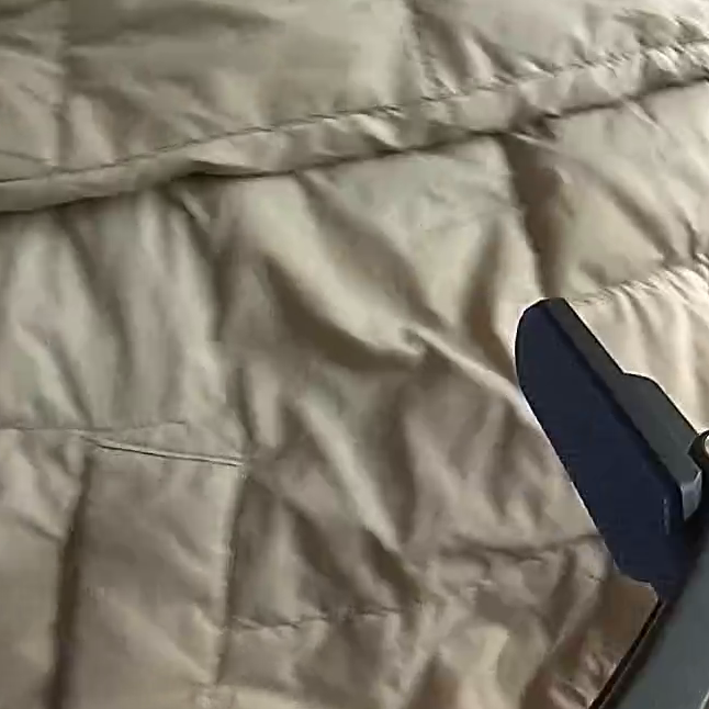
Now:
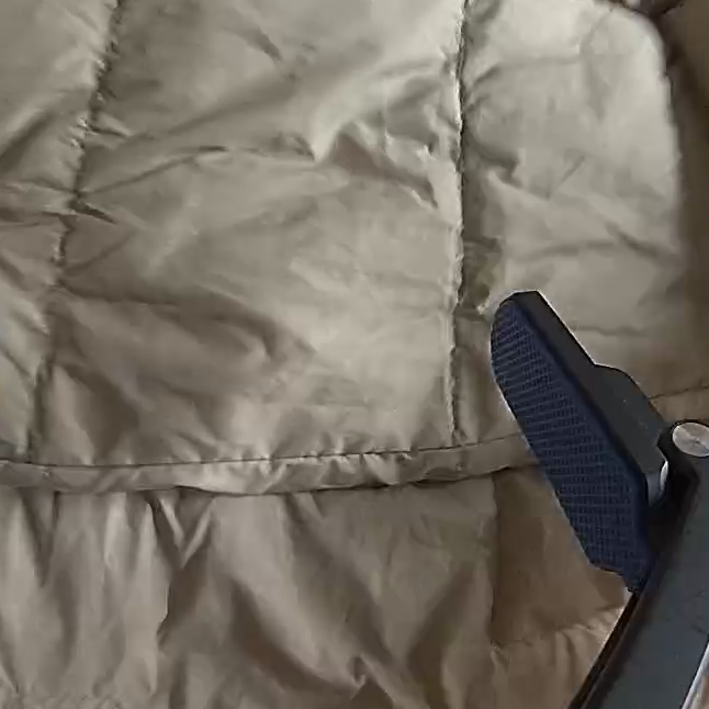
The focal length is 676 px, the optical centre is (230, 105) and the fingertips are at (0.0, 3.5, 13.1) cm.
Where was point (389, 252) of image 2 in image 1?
out of view
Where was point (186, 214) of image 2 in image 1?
out of view
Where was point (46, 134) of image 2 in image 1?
out of view
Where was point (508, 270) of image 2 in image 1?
out of view
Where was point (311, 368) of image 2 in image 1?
[278, 37]
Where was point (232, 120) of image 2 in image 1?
out of view
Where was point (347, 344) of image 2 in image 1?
[306, 16]
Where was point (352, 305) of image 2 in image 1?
out of view
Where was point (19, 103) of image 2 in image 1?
out of view
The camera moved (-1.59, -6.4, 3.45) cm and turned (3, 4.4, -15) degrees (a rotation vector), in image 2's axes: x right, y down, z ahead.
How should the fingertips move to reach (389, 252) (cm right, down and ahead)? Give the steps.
Same point in image 1: out of view, so can't triangulate
Depth by eye: about 16.0 cm
Right of the camera: about 3.9 cm
Down from the camera: about 3.6 cm
Offset = (right, down, depth) - fingertips = (3.9, 3.6, 16.0) - (0.0, 3.5, 13.1) = (3.9, 0.1, 2.9) cm
Would the fingertips close on that exact spot? no
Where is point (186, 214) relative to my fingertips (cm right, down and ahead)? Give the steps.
Same point in image 1: out of view, so can't triangulate
Depth by eye: about 15.5 cm
Right of the camera = (x - centre x) * depth / focal length = (186 - 230) * 15.5 / 676 = -1.0 cm
Down from the camera = (y - centre y) * depth / focal length = (214 - 105) * 15.5 / 676 = 2.5 cm
Offset = (right, down, depth) - fingertips = (-1.0, 2.5, 15.5) - (0.0, 3.5, 13.1) = (-1.0, -1.0, 2.4) cm
Would the fingertips close on that exact spot? no
